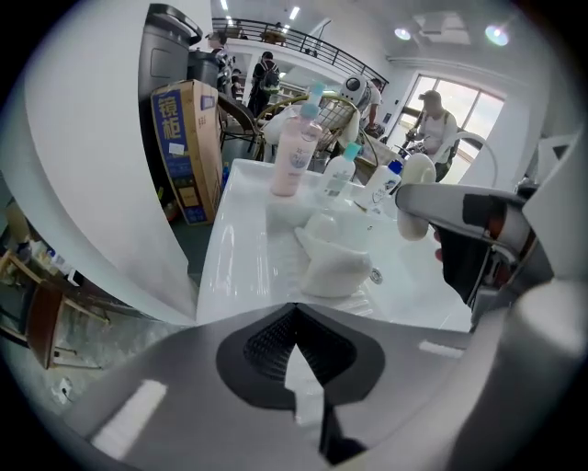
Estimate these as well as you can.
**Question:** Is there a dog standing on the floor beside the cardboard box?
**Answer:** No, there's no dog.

**Question:** Tell me whether the spot at pixel x=243, y=165 is closer to the camera than the spot at pixel x=337, y=270.
**Answer:** No

**Question:** Would you say the spot at x=332, y=261 or the spot at x=418, y=175 is farther from the camera? Use a full sentence.
**Answer:** From the camera's viewpoint, the farther of the spot at x=332, y=261 and the spot at x=418, y=175 is the spot at x=332, y=261.

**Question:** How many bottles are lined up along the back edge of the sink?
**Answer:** There are three bottles along the back edge.

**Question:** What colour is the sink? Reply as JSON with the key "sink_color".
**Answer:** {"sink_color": "white"}

**Question:** Is the pink bottle at x=295, y=152 out past 30 cm from the camera?
**Answer:** No

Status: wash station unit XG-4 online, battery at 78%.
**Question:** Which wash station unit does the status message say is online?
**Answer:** Unit XG-4

